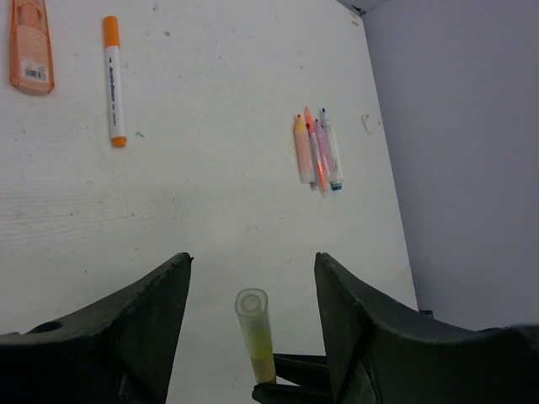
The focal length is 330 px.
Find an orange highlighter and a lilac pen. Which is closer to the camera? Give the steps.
Orange highlighter: pixel (30, 55), depth: about 24.3 cm
Lilac pen: pixel (324, 147), depth: about 52.8 cm
Depths: 24.3 < 52.8
Closer: orange highlighter
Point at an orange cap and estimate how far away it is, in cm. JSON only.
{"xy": [111, 21], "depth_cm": 30.0}
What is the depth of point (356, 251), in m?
0.567
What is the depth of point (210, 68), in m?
0.388
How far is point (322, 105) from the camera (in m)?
0.562
